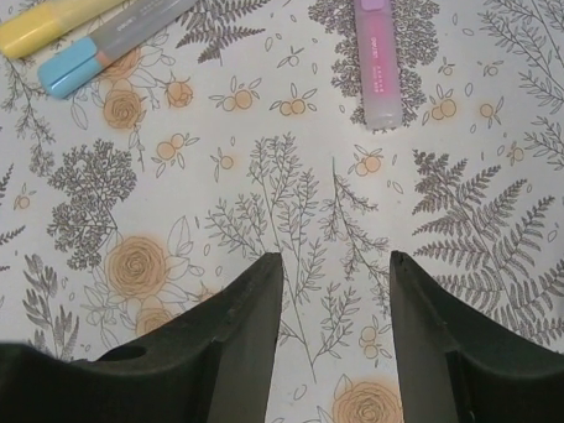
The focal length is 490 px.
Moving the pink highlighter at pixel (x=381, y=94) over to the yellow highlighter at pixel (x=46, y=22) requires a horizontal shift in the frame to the left.
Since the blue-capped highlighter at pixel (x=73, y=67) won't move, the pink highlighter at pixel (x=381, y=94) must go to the left in the image to meet it.
